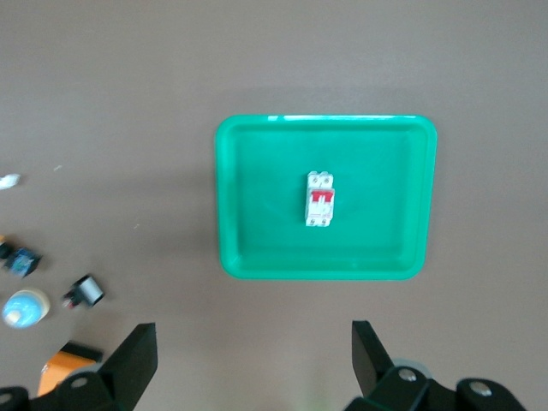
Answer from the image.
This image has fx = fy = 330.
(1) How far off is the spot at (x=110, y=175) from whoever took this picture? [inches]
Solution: 21.4in or so.
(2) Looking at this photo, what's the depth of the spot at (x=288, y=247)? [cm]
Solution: Around 56.2cm.
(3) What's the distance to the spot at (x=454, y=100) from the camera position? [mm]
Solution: Approximately 498mm.
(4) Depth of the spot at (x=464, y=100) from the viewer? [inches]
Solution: Looks like 19.6in.
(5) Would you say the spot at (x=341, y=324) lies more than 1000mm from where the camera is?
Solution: No.
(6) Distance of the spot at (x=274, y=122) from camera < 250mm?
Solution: No.
